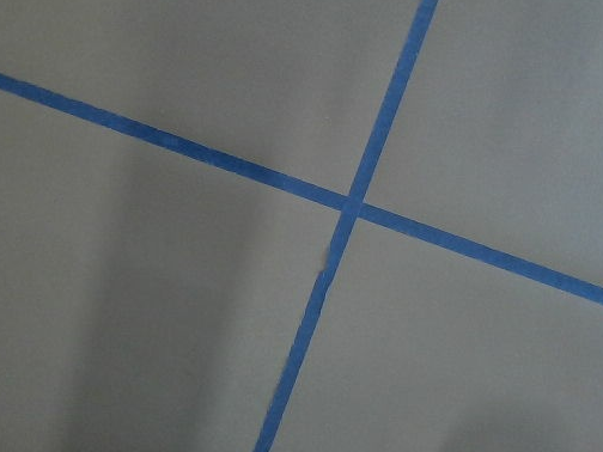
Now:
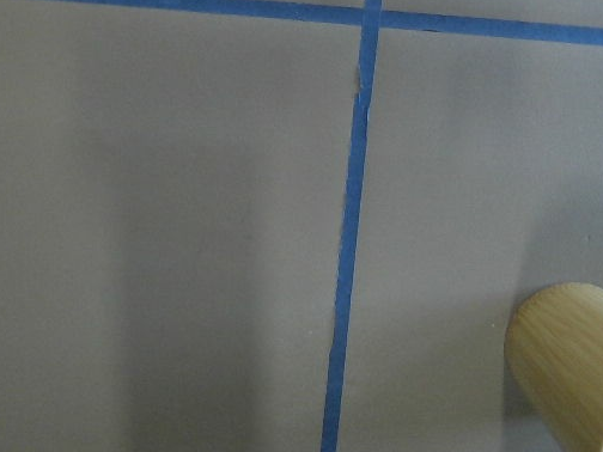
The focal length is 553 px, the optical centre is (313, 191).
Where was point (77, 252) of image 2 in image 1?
[22, 346]
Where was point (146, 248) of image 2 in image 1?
[89, 359]
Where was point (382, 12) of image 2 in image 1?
[363, 204]
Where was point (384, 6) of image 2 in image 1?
[366, 199]
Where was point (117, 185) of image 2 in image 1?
[76, 295]
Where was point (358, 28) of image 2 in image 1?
[337, 212]
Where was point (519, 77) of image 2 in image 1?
[473, 295]
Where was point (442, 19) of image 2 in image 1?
[416, 225]
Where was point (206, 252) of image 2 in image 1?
[144, 378]
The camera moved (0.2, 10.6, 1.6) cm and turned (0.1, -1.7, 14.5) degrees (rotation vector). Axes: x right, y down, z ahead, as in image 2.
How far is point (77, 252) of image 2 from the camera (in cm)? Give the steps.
Same point in image 1: (22, 346)
Lens distortion: small
With the camera's turn undone = (22, 346) rotated by (-0.1, 1.7, -14.5) degrees = (90, 410)
Parallax in y = 410 - 252 = 158 px
Pixels from centre = 410 - 191 = 219 px
Depth = (focal length × move down - pixels from centre × move ahead) / parallax = (553 × 10.6 - 219 × 1.6) / 158 = (5861.8 - 350.4) / 158 = 5511.4 / 158 = 34.9 cm
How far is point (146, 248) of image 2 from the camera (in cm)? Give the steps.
Same point in image 1: (89, 359)
Lens distortion: small
With the camera's turn undone = (89, 359) rotated by (-0.1, 1.7, -14.5) degrees = (156, 407)
Parallax in y = 407 - 248 = 159 px
Pixels from centre = 407 - 191 = 216 px
Depth = (focal length × move down - pixels from centre × move ahead) / parallax = (553 × 10.6 - 216 × 1.6) / 159 = (5861.8 - 345.6) / 159 = 5516.2 / 159 = 34.7 cm
